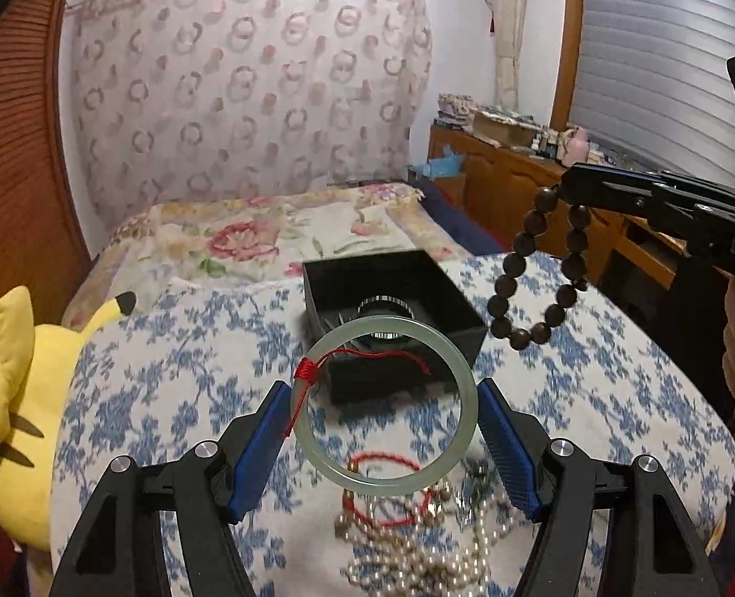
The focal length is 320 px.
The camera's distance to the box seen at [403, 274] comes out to 334 mm.
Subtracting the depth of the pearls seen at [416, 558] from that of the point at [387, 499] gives 41 mm.
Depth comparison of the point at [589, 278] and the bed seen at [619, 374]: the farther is the point at [589, 278].
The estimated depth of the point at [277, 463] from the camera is 197 mm.
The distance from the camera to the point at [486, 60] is 1771 mm.
